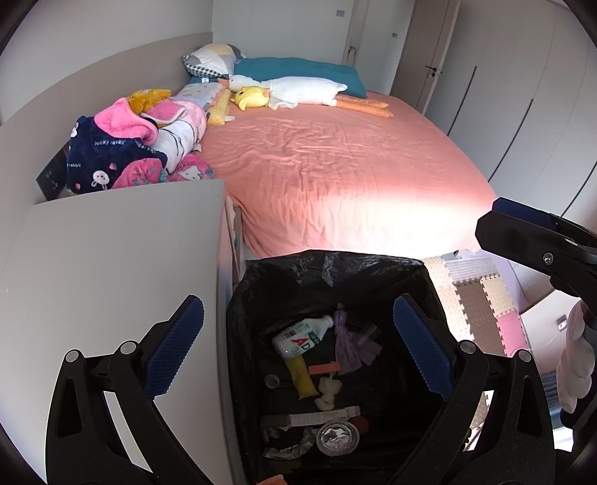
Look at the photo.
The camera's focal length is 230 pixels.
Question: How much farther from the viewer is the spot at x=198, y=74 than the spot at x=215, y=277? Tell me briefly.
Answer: Looks like 979 millimetres.

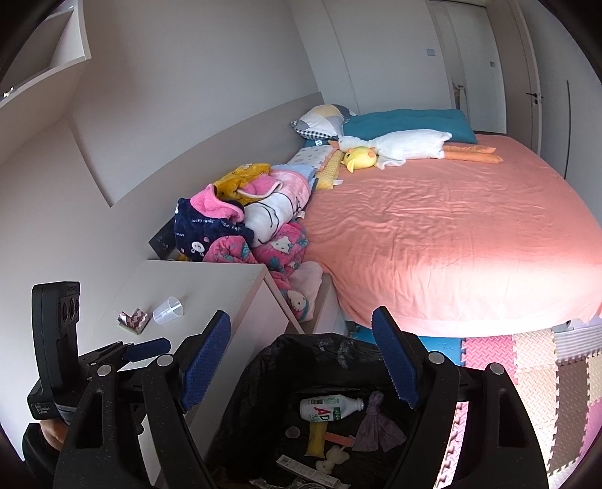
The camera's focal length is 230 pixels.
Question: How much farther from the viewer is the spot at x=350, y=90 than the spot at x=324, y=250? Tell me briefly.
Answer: Looks like 1309 millimetres.

